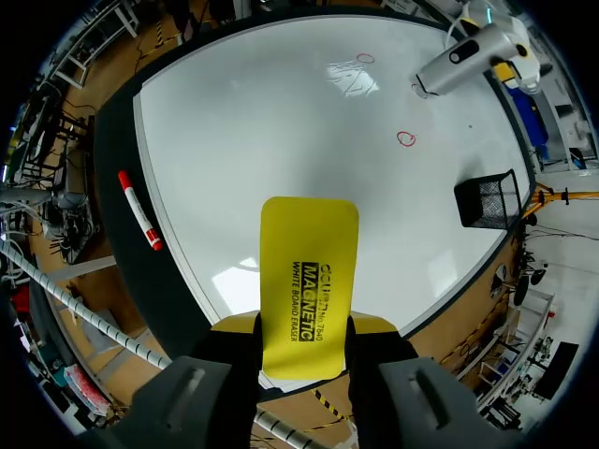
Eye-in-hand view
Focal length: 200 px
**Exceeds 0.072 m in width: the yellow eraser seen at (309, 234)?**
no

